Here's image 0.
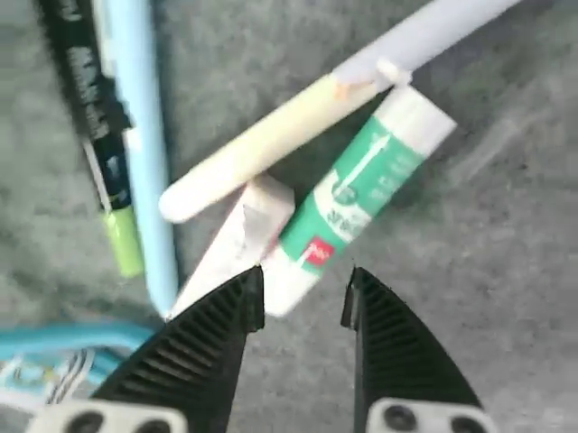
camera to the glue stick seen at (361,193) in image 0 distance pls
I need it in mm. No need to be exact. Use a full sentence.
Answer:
The glue stick seen at (361,193) in image 0 has a depth from the camera of 118 millimeters.
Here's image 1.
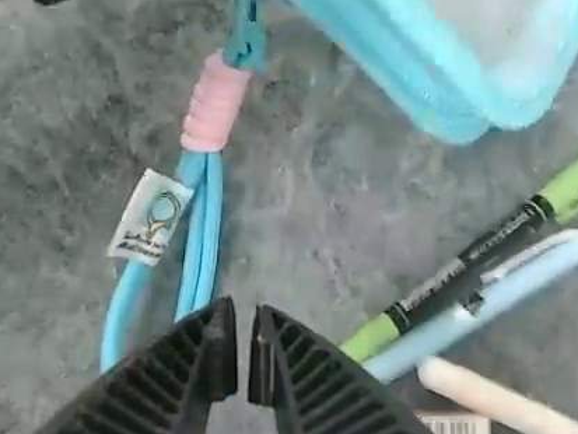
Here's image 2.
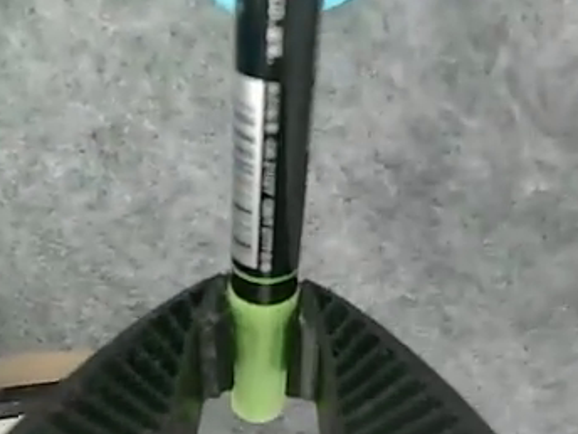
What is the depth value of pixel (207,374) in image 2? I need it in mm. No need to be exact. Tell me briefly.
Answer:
Pixel (207,374) in image 2 sits 116 millimeters from the camera.
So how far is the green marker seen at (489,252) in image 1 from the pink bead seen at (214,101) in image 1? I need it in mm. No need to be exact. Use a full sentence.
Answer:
The green marker seen at (489,252) in image 1 and the pink bead seen at (214,101) in image 1 sit about 115 millimeters from each other.
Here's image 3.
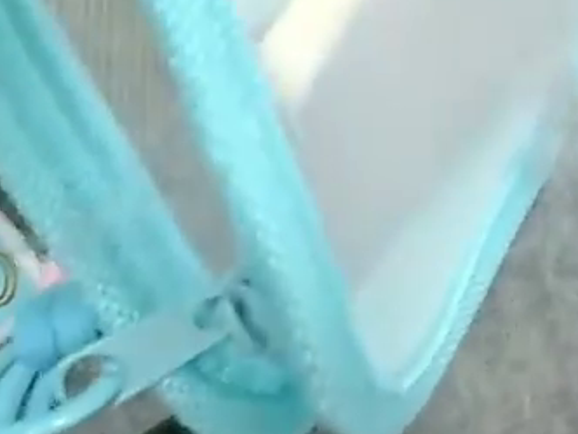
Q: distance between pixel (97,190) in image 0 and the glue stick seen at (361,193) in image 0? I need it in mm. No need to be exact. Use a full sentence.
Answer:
Measured in 3D, the distance from pixel (97,190) in image 0 to the glue stick seen at (361,193) in image 0 is 81 millimeters.
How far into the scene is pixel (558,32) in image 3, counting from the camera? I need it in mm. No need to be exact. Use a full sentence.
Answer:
Pixel (558,32) in image 3 appears at a camera distance of 227 millimeters.
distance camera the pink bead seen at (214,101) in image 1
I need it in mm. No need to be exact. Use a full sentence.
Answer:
The photo places the pink bead seen at (214,101) in image 1 at a depth of 216 millimeters.
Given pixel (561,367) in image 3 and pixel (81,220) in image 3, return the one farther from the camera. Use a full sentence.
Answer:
Between pixel (561,367) in image 3 and pixel (81,220) in image 3, the more distant from the lens is pixel (561,367) in image 3.
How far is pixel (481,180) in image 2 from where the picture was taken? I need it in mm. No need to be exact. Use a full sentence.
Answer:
The camera's distance to pixel (481,180) in image 2 comes out to 172 millimeters.
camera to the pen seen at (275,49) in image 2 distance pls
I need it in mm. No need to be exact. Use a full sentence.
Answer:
The scene depth at the pen seen at (275,49) in image 2 is 95 millimeters.
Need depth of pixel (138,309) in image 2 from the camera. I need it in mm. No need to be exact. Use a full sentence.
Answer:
The range from the camera to pixel (138,309) in image 2 is 189 millimeters.
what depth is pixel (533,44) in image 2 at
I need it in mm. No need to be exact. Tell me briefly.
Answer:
Pixel (533,44) in image 2 sits 158 millimeters from the camera.
